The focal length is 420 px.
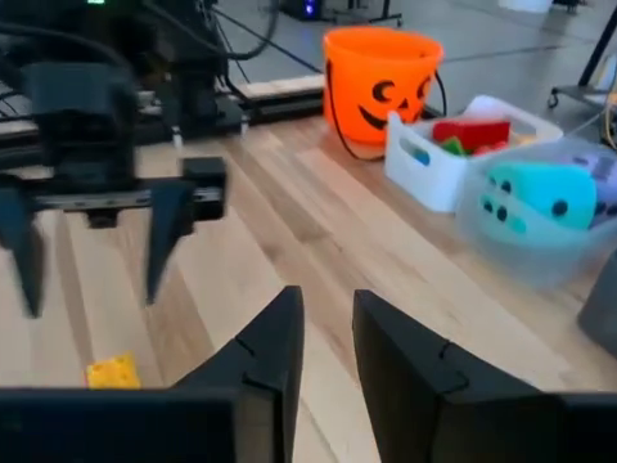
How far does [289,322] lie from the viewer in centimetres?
8.3

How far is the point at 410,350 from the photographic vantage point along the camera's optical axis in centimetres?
7.2

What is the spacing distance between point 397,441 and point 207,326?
1.000 ft

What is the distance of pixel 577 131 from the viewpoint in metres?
2.795

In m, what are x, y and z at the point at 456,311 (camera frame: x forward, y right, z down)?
(0.396, 0.138, 0.075)

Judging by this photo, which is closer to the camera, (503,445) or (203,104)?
(503,445)

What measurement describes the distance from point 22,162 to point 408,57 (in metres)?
0.572

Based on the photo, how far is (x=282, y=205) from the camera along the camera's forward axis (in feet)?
1.673

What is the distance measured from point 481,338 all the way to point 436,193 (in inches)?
7.59

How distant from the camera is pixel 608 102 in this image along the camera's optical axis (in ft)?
9.341

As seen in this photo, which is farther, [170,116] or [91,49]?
[170,116]

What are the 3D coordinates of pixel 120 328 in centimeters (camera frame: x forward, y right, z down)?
(34.8, -16.1, 8.3)

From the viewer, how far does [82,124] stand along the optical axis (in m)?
0.241

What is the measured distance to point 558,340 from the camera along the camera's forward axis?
1.247ft

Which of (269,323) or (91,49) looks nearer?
(269,323)

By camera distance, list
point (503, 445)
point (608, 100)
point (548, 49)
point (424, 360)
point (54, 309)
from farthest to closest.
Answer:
point (548, 49)
point (608, 100)
point (54, 309)
point (424, 360)
point (503, 445)

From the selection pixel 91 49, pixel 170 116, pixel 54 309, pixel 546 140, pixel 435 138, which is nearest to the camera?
pixel 91 49

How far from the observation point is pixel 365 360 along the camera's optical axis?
0.307 feet

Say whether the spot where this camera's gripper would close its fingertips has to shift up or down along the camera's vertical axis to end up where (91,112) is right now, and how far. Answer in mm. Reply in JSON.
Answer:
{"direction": "up", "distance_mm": 87}

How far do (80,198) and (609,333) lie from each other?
0.434 m

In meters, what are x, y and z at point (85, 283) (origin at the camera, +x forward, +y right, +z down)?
(0.384, -0.211, 0.049)

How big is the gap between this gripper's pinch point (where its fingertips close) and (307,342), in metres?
0.257

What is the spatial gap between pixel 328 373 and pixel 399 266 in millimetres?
151

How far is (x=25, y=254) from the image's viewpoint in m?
0.239

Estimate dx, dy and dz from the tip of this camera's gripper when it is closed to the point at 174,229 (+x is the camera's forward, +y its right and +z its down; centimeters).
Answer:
(16.7, -9.6, -2.0)

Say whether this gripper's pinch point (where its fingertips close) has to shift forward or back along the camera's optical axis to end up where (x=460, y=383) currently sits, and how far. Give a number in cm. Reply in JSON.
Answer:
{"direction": "back", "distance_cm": 4.8}

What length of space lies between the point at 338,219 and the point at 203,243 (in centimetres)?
15.8
